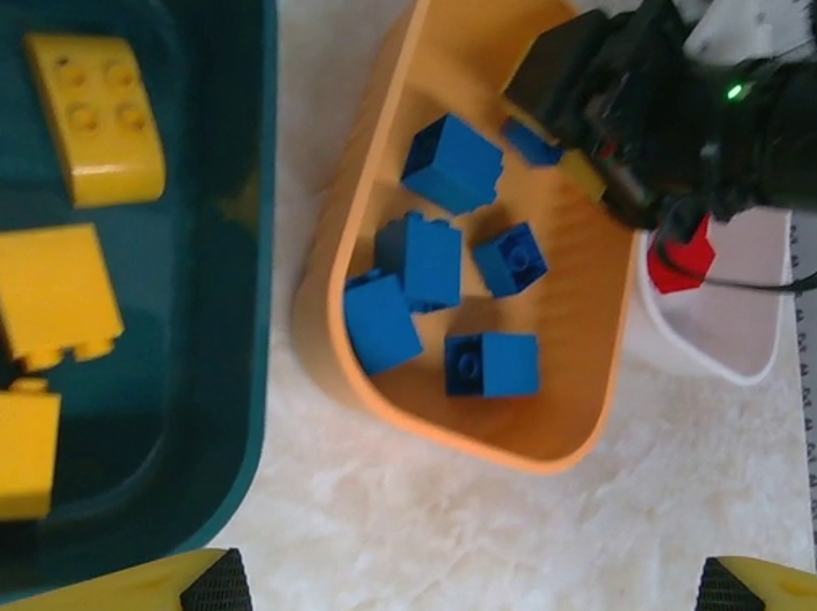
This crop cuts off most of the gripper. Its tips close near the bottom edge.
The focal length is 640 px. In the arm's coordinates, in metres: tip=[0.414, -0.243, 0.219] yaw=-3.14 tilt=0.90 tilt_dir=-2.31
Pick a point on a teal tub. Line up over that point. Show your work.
Teal tub: pixel (160, 437)
Where the gripper would land: (162, 509)
Offset right in the image ≈ 0.007 m
Offset up in the image ≈ 0.025 m
Image right, in the arm's axes = (cos(yaw), sin(yaw)) = (cos(-3.14), sin(-3.14)) = (-1.000, -0.002)
Image up, in the arm's axes = (-sin(yaw), cos(yaw)) = (0.002, -1.000)
Move = offset right × image right + offset up × image up = 0.007 × (-1.000, -0.002) + 0.025 × (0.002, -1.000) = (-0.007, -0.025) m
Target = tip + move = (0.414, -0.243) + (-0.007, -0.025) = (0.407, -0.268) m
Distance to move = √((-0.007)² + (-0.025)²) = 0.026 m
Lined up already (within 0.02 m)? 0.026 ≥ 0.02, so no
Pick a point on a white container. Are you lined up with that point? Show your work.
White container: pixel (714, 330)
Where the gripper would land: (162, 509)
Offset right in the image ≈ 0.377 m
Offset up in the image ≈ 0.112 m
Image right, in the arm's axes = (cos(yaw), sin(yaw)) = (cos(-3.14), sin(-3.14)) = (-1.000, -0.002)
Image up, in the arm's axes = (-sin(yaw), cos(yaw)) = (0.002, -1.000)
Move = offset right × image right + offset up × image up = 0.377 × (-1.000, -0.002) + 0.112 × (0.002, -1.000) = (-0.377, -0.113) m
Target = tip + move = (0.414, -0.243) + (-0.377, -0.113) = (0.037, -0.356) m
Distance to move = √((-0.377)² + (-0.113)²) = 0.394 m
Lined up (within 0.02 m)? 0.394 ≥ 0.02, so no
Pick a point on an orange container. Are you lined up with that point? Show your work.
Orange container: pixel (458, 44)
Where the gripper would land: (162, 509)
Offset right in the image ≈ 0.144 m
Offset up in the image ≈ 0.252 m
Image right, in the arm's axes = (cos(yaw), sin(yaw)) = (cos(-3.14), sin(-3.14)) = (-1.000, -0.002)
Image up, in the arm's axes = (-sin(yaw), cos(yaw)) = (0.002, -1.000)
Move = offset right × image right + offset up × image up = 0.144 × (-1.000, -0.002) + 0.252 × (0.002, -1.000) = (-0.143, -0.252) m
Target = tip + move = (0.414, -0.243) + (-0.143, -0.252) = (0.271, -0.495) m
Distance to move = √((-0.143)² + (-0.252)²) = 0.290 m
Lined up (within 0.02 m)? 0.290 ≥ 0.02, so no
